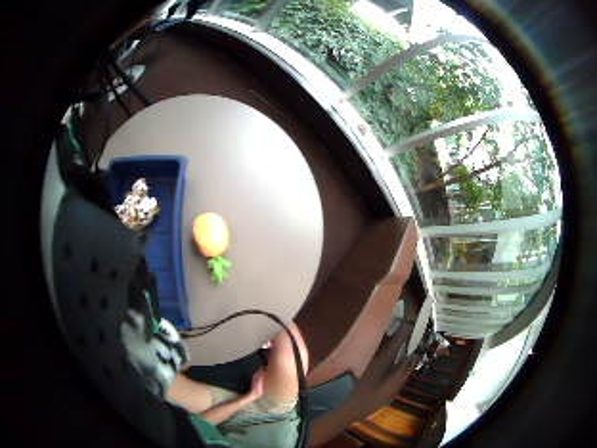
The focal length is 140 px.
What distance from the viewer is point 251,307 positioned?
40.0 centimetres

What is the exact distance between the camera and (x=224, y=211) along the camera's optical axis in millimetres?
385

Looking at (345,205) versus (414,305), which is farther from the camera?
(414,305)

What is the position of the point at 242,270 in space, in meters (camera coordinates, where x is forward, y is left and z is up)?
(0.398, 0.165, -0.138)

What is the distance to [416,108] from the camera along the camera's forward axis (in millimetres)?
712

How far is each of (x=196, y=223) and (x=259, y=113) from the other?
1.450 feet

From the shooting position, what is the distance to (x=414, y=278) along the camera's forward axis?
6.465 feet

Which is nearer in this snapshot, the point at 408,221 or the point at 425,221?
the point at 408,221

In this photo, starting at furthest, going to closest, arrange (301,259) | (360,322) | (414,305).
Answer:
(414,305) → (360,322) → (301,259)

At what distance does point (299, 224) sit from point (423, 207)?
1.71 m

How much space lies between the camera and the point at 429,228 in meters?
1.42

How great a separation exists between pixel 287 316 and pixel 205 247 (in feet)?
1.17

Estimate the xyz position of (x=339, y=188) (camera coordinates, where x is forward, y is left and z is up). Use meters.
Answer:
(1.283, -0.381, 0.327)

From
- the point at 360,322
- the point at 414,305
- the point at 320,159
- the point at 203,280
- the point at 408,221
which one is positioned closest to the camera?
the point at 203,280

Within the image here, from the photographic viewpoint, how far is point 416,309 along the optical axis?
7.067 feet

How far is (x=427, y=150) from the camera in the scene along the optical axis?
0.89 meters

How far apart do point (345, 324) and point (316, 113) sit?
1594 millimetres

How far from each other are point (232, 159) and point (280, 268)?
1.233 feet

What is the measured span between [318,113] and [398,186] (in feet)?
3.77

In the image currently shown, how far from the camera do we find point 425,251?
1694 mm

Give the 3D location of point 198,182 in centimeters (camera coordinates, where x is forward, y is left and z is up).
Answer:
(34.9, 28.5, 11.4)

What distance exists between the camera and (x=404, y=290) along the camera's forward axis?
6.455ft

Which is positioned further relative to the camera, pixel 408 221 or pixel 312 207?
pixel 408 221
